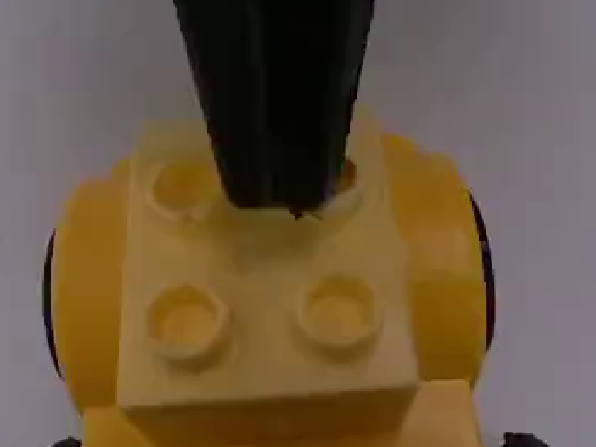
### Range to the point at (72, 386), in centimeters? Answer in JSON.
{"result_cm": 8.5}

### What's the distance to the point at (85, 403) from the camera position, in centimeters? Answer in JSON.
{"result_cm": 8.5}

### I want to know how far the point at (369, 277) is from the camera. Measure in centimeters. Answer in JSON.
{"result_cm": 7.4}

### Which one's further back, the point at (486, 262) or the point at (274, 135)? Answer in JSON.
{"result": "point at (486, 262)"}

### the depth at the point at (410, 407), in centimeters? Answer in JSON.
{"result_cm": 7.7}

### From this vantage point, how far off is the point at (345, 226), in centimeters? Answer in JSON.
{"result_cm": 7.7}

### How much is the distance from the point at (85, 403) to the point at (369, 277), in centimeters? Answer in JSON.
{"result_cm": 4.1}

